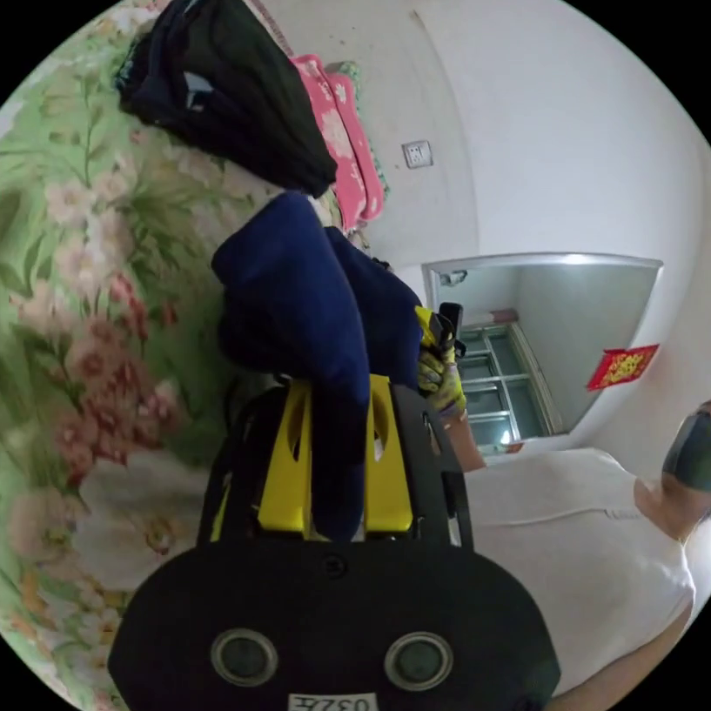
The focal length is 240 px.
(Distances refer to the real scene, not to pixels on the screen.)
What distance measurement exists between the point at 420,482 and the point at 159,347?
0.14 meters

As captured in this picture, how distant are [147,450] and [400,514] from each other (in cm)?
12.3

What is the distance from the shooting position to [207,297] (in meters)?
0.14

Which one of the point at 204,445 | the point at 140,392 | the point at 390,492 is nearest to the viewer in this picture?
the point at 390,492

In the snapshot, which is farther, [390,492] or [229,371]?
[229,371]

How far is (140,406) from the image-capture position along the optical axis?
3.55 inches

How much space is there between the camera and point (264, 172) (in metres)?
0.23

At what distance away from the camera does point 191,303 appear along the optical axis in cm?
13.0

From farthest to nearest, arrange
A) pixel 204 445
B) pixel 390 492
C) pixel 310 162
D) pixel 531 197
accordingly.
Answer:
pixel 531 197 > pixel 310 162 > pixel 204 445 > pixel 390 492

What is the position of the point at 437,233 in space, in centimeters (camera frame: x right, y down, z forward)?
(31.4, -47.0, 85.5)

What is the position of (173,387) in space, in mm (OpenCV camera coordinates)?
(-101, 16, 112)

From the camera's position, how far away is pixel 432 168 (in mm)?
685

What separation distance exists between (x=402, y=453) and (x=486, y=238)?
103.4 cm

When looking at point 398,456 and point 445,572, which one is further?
point 398,456

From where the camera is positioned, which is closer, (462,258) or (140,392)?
(140,392)

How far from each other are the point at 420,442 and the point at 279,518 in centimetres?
5.4

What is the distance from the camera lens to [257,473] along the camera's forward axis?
68mm

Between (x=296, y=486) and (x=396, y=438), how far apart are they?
1.53 inches

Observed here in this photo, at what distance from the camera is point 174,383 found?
11.3 cm

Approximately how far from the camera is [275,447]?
7.7cm

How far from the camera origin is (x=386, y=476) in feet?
0.23

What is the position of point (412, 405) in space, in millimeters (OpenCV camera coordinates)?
(24, 21, 98)
